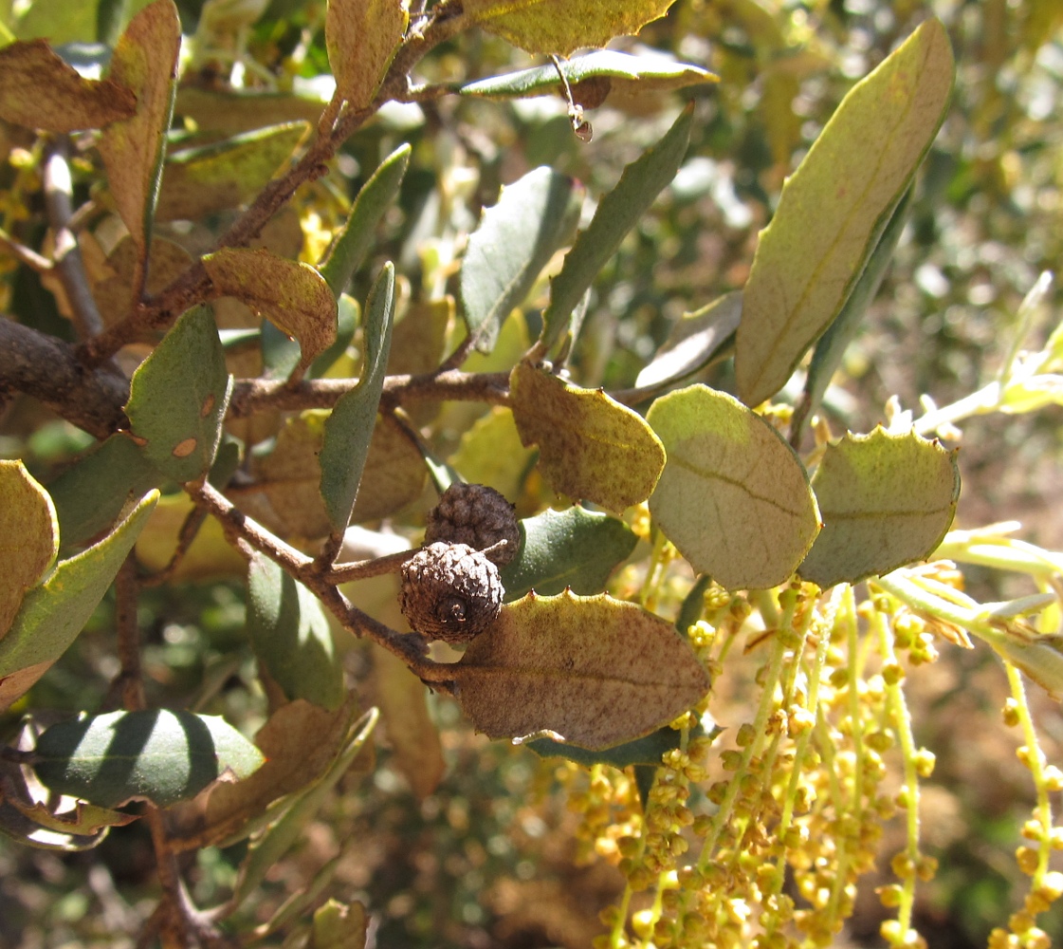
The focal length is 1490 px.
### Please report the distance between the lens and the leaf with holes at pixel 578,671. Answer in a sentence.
Seen from the camera, the leaf with holes at pixel 578,671 lies at a depth of 17.1 centimeters.

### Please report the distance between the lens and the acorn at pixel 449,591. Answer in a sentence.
Seen from the camera, the acorn at pixel 449,591 lies at a depth of 16.6 centimeters.

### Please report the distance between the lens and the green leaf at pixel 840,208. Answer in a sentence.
Seen from the camera, the green leaf at pixel 840,208 lies at a depth of 19.0 centimeters.

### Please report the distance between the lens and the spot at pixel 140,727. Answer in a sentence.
Seen from the camera, the spot at pixel 140,727 lies at a depth of 18.5 centimeters.

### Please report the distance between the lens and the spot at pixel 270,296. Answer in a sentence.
Seen from the camera, the spot at pixel 270,296 lies at a depth of 17.7 centimeters.

